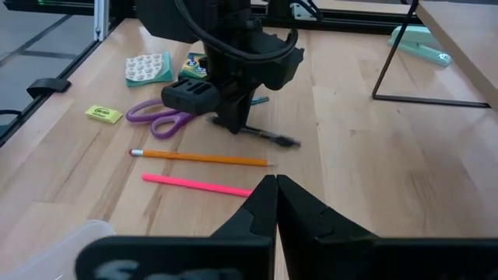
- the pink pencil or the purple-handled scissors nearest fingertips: the pink pencil
